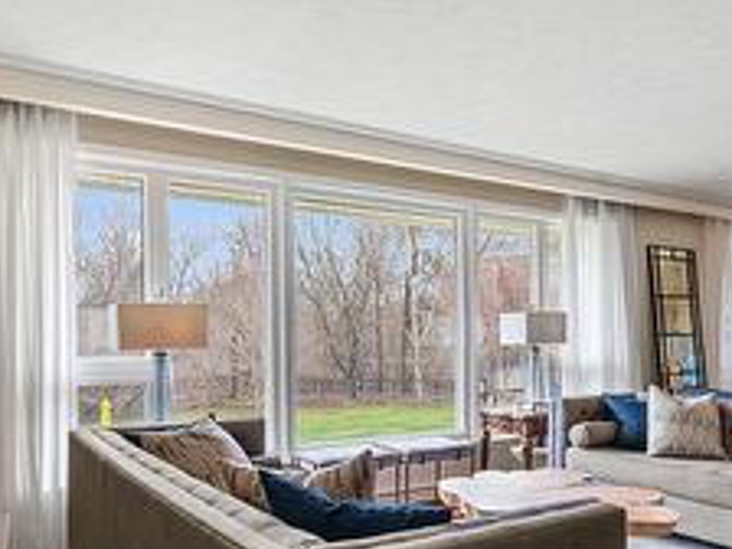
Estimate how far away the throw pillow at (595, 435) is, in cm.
458.6
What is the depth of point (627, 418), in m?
4.613
